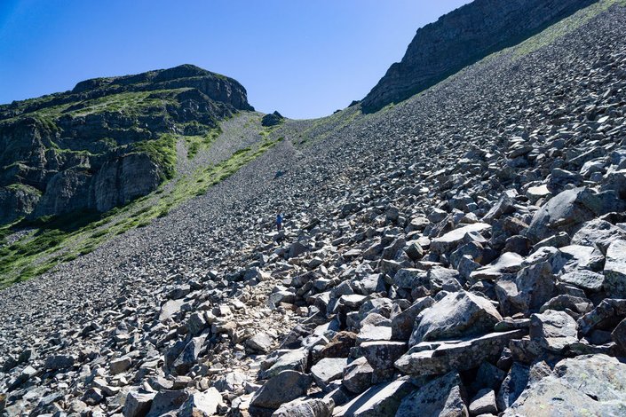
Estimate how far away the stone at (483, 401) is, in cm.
303.3
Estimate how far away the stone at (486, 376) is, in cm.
331.1
